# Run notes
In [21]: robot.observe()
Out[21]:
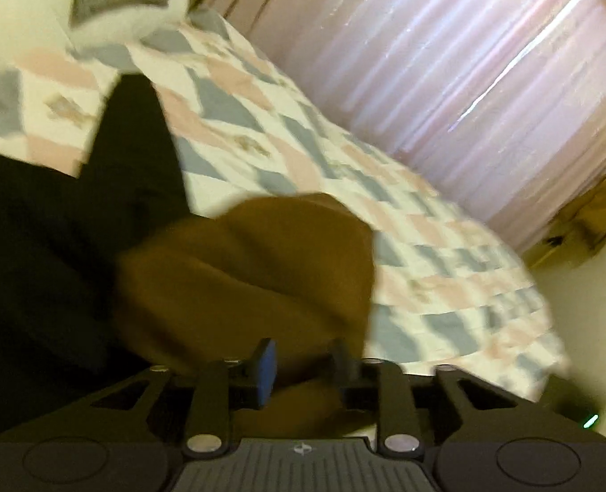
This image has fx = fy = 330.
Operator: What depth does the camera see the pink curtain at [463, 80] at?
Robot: 149cm
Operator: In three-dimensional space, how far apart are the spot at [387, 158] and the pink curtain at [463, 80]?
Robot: 81cm
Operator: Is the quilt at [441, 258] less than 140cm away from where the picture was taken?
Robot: yep
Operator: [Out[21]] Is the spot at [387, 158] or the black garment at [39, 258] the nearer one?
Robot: the black garment at [39, 258]
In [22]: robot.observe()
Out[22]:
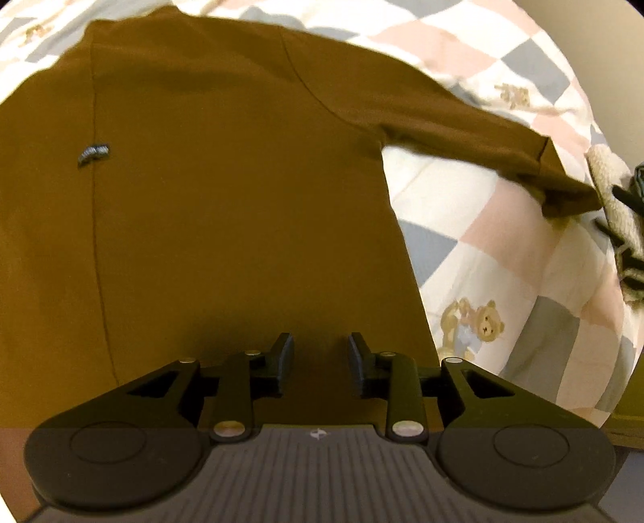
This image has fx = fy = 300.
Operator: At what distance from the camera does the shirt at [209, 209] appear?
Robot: 19cm
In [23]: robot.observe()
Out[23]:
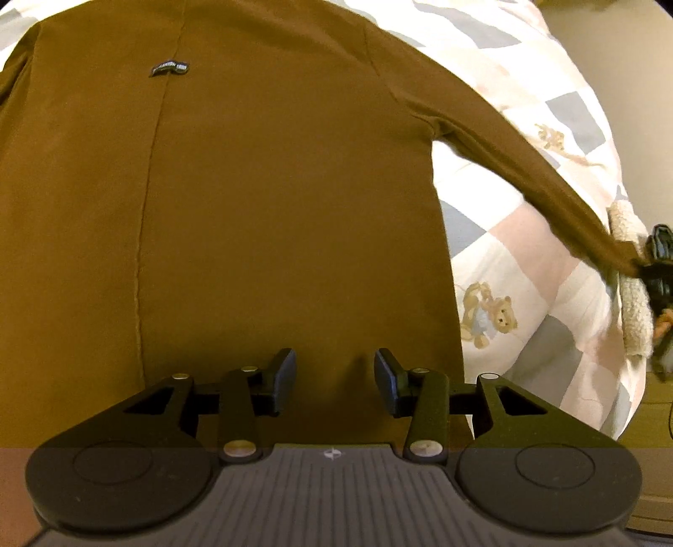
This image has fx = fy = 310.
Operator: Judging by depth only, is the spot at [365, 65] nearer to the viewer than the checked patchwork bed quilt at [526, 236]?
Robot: yep
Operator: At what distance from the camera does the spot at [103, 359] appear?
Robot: 15cm
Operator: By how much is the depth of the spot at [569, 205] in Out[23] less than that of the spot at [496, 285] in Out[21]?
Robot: 80cm
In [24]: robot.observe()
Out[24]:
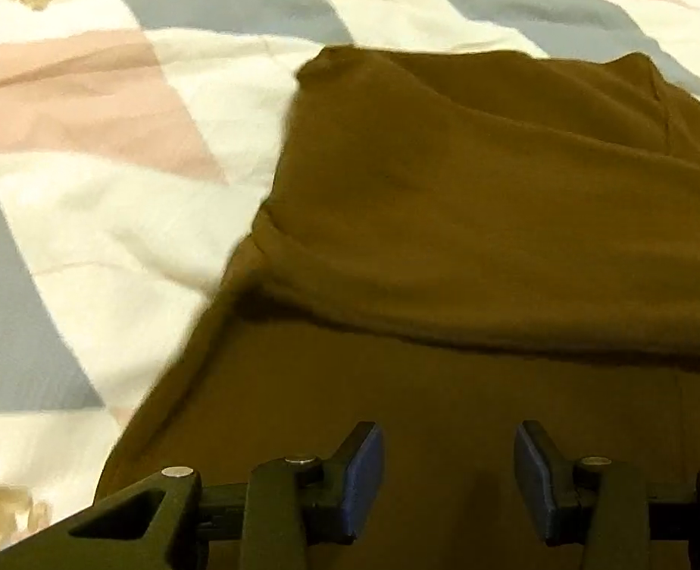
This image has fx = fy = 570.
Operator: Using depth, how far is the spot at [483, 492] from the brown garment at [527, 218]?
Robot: 13cm
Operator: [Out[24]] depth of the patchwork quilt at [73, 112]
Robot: 26cm
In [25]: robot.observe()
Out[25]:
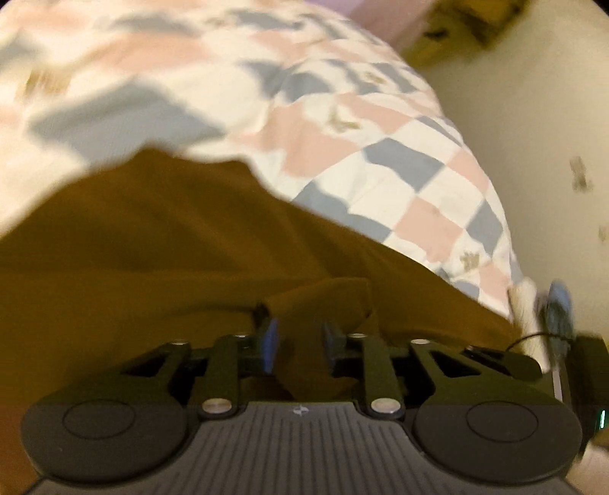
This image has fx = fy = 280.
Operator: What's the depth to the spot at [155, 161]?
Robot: 19cm
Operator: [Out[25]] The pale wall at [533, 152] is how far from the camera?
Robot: 118cm
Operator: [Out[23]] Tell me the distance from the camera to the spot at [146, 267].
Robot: 17cm
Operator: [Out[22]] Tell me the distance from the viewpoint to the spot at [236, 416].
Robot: 7cm
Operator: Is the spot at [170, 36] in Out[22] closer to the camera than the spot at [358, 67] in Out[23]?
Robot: yep
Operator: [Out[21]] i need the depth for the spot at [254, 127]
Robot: 64cm
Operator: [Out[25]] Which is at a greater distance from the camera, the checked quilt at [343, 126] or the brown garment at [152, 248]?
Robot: the checked quilt
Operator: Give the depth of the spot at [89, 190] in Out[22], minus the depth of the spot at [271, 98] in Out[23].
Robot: -4cm
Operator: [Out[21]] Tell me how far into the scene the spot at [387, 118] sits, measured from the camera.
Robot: 171cm
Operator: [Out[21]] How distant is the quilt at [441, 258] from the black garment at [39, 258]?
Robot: 96cm
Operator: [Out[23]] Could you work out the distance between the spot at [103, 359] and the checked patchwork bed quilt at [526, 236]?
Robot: 40cm
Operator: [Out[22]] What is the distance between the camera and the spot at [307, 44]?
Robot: 23cm
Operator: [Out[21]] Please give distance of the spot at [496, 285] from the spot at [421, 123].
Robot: 102cm
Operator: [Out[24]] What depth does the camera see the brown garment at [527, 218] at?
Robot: 25cm
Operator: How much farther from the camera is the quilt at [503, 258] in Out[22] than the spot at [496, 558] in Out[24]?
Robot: 8cm
